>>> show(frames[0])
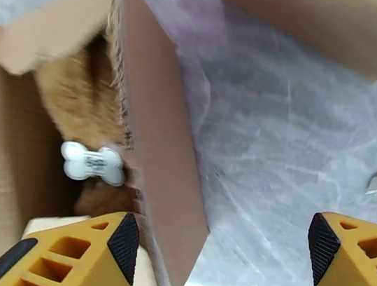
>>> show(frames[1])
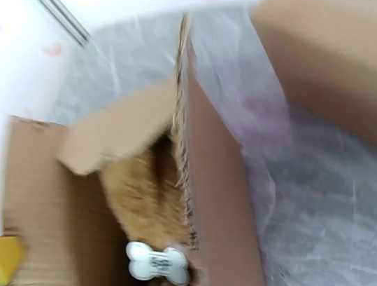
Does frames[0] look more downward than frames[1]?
yes

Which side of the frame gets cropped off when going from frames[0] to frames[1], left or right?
right

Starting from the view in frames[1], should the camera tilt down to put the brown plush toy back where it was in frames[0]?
yes

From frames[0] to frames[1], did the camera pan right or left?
left

